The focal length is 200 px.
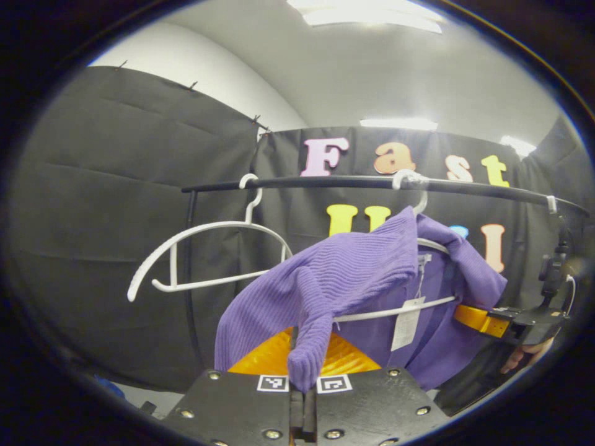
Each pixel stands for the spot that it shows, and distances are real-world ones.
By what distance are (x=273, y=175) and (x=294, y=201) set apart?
27.6 cm

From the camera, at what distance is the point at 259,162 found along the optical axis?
4.306 ft

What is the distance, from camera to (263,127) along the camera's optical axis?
146.7cm

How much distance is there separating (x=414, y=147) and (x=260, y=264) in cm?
125.0

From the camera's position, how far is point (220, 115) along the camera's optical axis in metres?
1.094

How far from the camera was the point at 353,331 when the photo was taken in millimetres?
203

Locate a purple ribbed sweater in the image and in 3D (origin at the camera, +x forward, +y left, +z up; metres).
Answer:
(360, 266), at (0.143, -0.048, -0.038)

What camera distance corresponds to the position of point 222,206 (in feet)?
3.539

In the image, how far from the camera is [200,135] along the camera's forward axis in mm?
967

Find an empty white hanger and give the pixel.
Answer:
(198, 259)

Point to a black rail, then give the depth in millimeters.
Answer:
[322, 182], 287 millimeters

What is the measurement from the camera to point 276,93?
2157 millimetres

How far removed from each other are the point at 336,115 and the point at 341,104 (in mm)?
338

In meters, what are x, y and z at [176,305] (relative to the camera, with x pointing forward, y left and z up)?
(0.806, 0.626, -0.481)

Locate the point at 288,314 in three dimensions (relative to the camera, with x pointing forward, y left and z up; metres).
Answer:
(0.157, 0.008, -0.092)

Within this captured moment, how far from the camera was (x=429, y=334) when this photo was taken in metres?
0.222

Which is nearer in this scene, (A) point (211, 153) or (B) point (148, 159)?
(B) point (148, 159)

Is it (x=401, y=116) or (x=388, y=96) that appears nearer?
(x=388, y=96)

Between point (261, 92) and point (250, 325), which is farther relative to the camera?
point (261, 92)

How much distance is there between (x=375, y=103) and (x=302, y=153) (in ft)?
6.986
